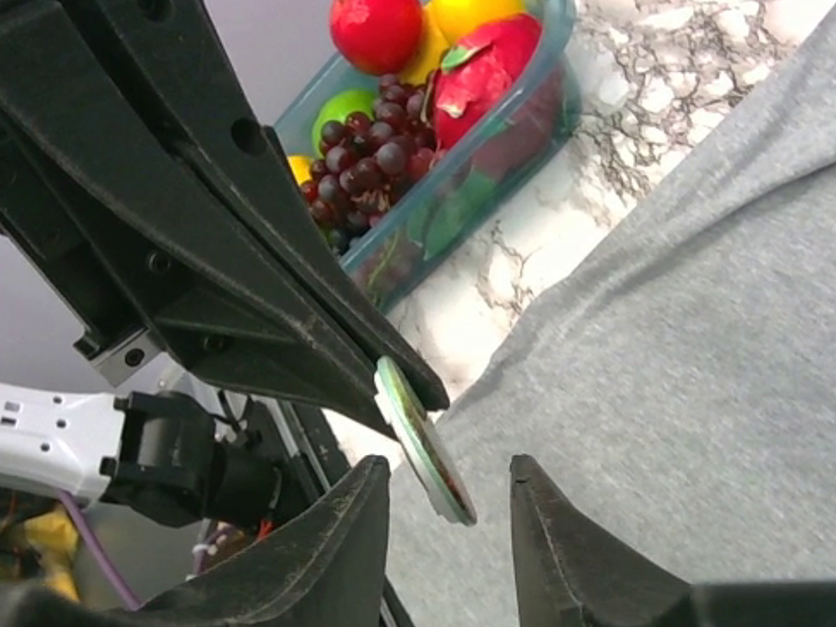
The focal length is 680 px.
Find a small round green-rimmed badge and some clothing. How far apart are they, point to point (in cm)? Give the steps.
Small round green-rimmed badge: pixel (399, 406), depth ≈ 14.7 cm
Clothing: pixel (769, 383), depth ≈ 35.7 cm
Difference in the image plane ≈ 17.4 cm
Depth difference = 35.7 - 14.7 = 21.0 cm
Total distance = √(difference in the image plane² + depth difference²) = √(17.4² + 21.0²) = 27.3 cm
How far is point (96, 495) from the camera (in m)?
0.463
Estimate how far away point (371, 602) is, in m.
0.119
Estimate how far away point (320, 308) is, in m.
0.164
